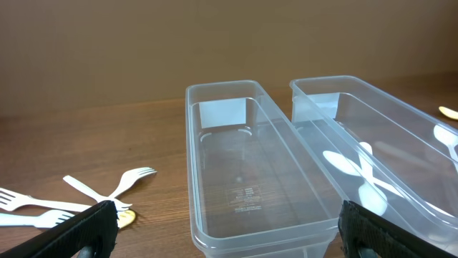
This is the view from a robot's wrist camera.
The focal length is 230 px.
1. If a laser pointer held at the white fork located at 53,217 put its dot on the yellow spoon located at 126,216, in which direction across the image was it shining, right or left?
right
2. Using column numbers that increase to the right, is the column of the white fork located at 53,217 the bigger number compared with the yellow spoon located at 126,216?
no
